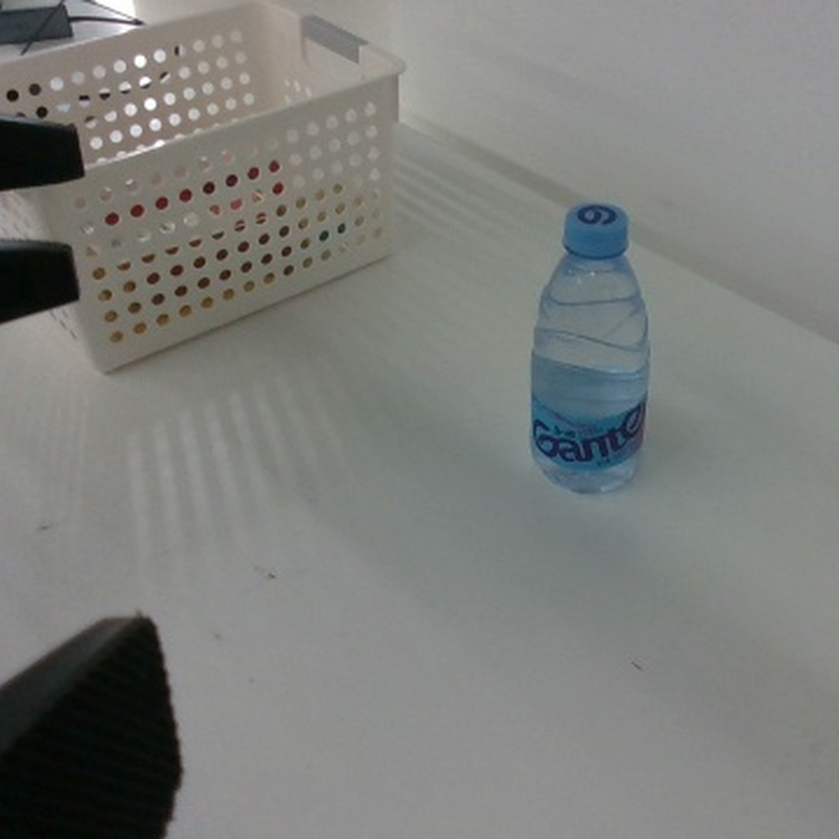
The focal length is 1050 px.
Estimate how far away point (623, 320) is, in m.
0.54
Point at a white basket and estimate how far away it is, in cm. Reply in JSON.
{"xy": [164, 224], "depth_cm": 64.1}
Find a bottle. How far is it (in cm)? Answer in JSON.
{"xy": [588, 360], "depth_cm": 54.3}
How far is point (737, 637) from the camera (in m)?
0.54
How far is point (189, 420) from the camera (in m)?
0.65
